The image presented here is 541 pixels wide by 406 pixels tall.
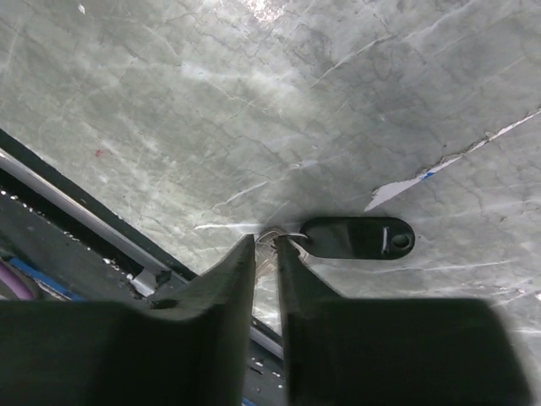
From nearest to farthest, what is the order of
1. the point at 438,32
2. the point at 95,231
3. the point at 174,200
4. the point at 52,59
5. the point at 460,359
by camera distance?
1. the point at 460,359
2. the point at 438,32
3. the point at 52,59
4. the point at 174,200
5. the point at 95,231

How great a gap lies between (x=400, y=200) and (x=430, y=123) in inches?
1.28

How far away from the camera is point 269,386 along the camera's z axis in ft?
0.82

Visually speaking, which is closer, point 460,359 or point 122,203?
point 460,359

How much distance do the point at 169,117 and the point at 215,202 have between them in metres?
0.04

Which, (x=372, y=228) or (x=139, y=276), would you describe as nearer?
(x=372, y=228)

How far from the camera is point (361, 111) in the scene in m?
0.11

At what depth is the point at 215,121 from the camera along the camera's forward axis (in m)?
0.13

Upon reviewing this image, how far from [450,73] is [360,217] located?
0.206ft

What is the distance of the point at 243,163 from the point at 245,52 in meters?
0.04

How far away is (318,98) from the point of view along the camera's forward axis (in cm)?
11.2

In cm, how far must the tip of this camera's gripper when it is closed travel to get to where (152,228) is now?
6.4

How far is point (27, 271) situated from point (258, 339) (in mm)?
161

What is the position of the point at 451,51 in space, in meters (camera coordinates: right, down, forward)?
(0.051, -0.043, 0.095)

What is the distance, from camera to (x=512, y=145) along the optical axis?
0.11m

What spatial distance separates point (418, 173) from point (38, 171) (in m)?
0.18

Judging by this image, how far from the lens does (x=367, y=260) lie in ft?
0.50

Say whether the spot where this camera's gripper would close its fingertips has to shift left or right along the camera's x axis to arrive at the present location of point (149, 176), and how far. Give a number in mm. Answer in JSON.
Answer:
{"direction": "left", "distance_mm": 53}

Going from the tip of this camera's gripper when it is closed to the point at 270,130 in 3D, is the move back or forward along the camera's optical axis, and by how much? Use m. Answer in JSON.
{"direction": "back", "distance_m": 0.026}

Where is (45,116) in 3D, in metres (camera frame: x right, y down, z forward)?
(-0.101, -0.037, 0.143)

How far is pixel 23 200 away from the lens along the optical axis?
0.596 feet

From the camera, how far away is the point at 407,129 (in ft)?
0.37

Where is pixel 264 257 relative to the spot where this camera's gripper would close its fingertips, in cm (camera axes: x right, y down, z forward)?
(-0.1, 0.9, 1.5)

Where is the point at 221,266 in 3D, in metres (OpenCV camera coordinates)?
(-0.017, 0.021, 0.105)

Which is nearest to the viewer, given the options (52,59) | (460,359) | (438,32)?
(460,359)

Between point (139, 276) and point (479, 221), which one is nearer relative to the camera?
point (479, 221)

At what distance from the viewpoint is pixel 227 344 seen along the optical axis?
0.07 m
